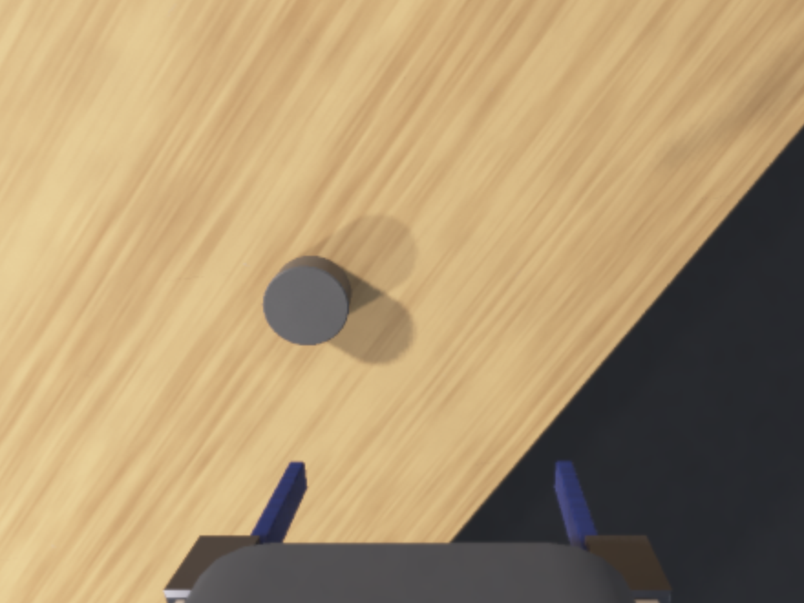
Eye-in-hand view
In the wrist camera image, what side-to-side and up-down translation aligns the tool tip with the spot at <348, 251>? left by 2in / up by 2in
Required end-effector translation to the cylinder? left by 2in / up by 1in / forward by 3in
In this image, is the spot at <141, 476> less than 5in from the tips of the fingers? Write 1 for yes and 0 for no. 0
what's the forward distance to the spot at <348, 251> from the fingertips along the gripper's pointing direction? 4in
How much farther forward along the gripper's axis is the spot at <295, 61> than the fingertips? 4in
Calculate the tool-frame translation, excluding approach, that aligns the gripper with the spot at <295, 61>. left by 3in / up by 5in
